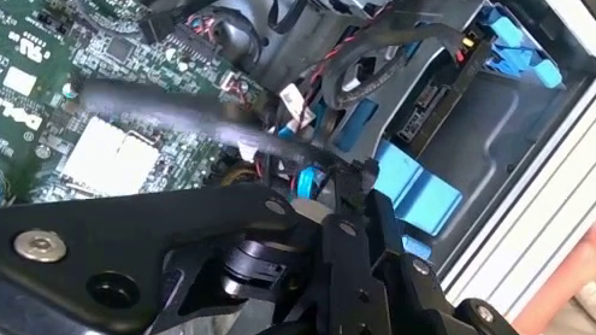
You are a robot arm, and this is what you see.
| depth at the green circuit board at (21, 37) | 261 millimeters |
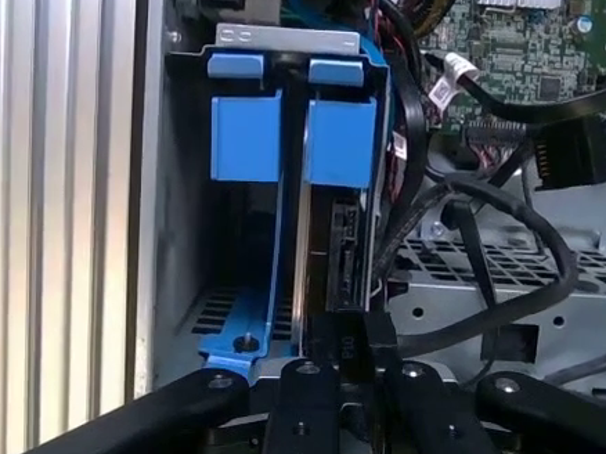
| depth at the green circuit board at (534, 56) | 298 millimeters |
